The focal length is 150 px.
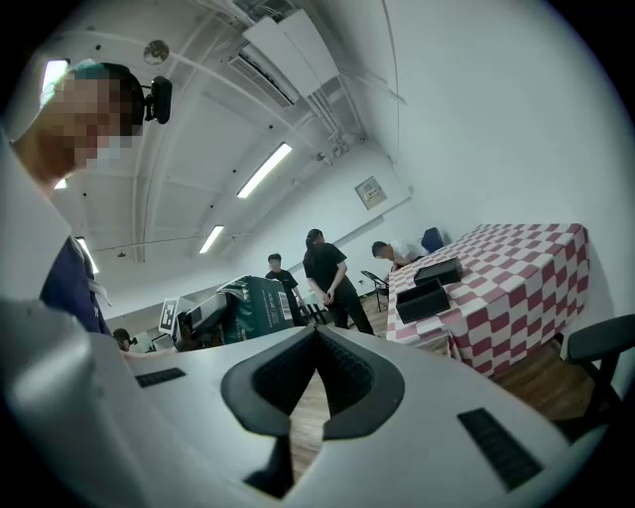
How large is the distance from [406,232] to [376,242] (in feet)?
3.689

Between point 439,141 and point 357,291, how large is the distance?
10.064 feet

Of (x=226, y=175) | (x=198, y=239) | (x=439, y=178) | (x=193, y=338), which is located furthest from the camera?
(x=198, y=239)

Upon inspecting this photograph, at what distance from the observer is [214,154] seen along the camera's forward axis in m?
1.911

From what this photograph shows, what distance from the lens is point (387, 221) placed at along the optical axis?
2.836m

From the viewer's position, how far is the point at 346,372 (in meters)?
0.077

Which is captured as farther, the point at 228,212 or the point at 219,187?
the point at 228,212

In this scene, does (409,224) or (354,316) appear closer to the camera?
(354,316)

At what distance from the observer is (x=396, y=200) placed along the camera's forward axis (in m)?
2.680

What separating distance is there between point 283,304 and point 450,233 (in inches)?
101.19

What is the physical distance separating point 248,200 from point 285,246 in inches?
57.76

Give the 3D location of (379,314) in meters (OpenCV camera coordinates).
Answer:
(1.003, 1.004, 2.238)

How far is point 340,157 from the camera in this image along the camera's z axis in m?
2.993

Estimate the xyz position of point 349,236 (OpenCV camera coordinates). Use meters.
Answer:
(0.704, -0.345, 3.247)

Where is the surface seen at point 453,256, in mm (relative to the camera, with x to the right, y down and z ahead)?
(934, 29, 821)

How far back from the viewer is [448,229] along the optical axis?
178.2cm

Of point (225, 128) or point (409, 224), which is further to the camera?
point (409, 224)

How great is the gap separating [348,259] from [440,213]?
2005 millimetres

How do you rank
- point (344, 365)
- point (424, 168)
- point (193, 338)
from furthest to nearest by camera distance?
point (424, 168)
point (193, 338)
point (344, 365)

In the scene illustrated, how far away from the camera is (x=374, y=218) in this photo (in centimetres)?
292.9

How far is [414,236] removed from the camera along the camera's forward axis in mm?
2650

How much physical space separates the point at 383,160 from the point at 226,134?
2.876 m

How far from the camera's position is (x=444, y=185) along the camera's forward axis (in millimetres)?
1252
